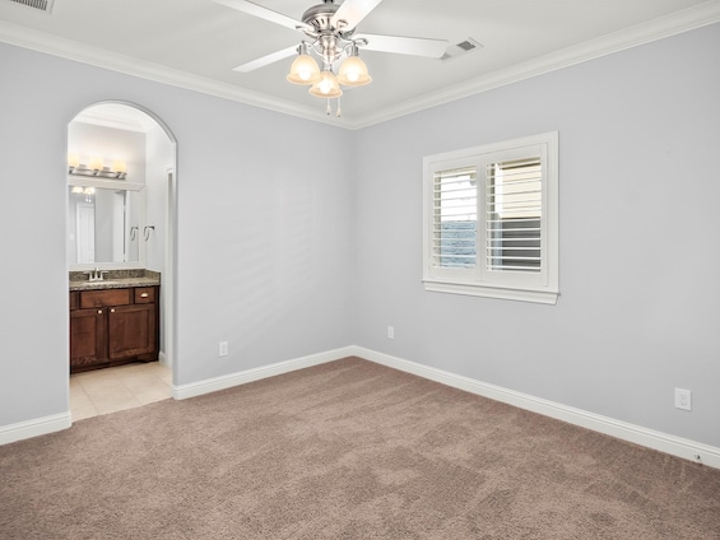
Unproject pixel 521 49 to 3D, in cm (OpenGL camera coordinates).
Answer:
(113, 155, -309)

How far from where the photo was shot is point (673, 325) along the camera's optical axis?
2756 mm

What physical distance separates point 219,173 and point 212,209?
0.32m

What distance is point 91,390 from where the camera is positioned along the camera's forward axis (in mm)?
3789

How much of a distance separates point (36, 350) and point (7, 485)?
90cm

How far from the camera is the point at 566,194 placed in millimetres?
3200

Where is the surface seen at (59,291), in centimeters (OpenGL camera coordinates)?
(-210, -15, -295)

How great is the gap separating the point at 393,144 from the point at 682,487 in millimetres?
3468

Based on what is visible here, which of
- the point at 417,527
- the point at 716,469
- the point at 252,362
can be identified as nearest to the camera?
the point at 417,527

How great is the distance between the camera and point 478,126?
12.2 feet

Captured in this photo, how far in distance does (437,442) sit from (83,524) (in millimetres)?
2007

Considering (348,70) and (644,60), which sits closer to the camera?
(348,70)

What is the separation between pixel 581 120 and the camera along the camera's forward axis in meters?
3.12

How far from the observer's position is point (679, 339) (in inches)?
108

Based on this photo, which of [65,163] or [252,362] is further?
[252,362]

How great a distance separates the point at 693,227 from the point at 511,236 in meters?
1.15

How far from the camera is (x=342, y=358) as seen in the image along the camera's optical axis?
4811mm

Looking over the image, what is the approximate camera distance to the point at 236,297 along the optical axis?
390 centimetres

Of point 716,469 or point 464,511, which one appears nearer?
point 464,511

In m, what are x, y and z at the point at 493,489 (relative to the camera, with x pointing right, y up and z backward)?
(0.71, -1.17, -2.34)

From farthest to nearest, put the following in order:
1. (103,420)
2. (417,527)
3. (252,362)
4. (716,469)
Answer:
1. (252,362)
2. (103,420)
3. (716,469)
4. (417,527)

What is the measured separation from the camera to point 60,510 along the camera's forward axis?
2.08 metres

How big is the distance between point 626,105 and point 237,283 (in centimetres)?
324
